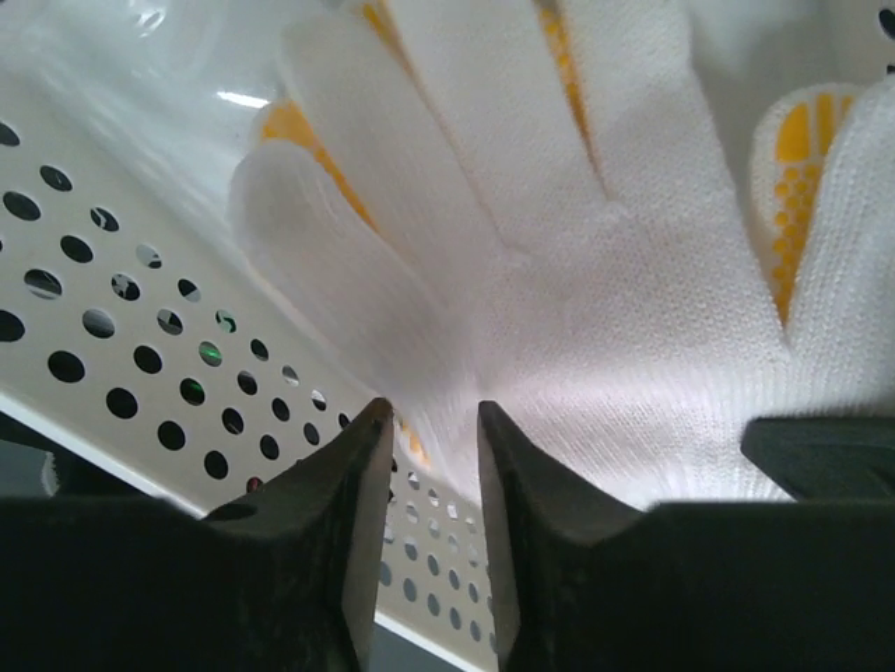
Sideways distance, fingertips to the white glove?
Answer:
1.4 inches to the right
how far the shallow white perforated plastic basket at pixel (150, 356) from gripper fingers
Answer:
3.1 inches
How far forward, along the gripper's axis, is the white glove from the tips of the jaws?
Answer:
0.9 inches
